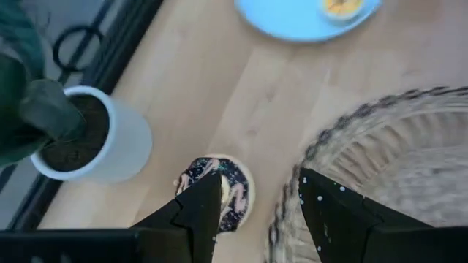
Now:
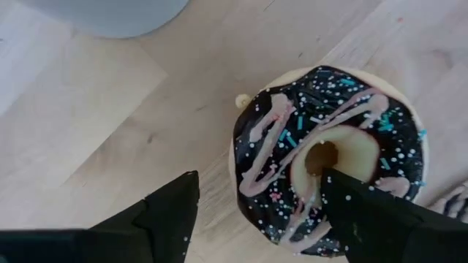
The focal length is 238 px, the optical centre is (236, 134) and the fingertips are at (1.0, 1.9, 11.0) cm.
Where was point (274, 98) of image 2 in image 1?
[182, 176]
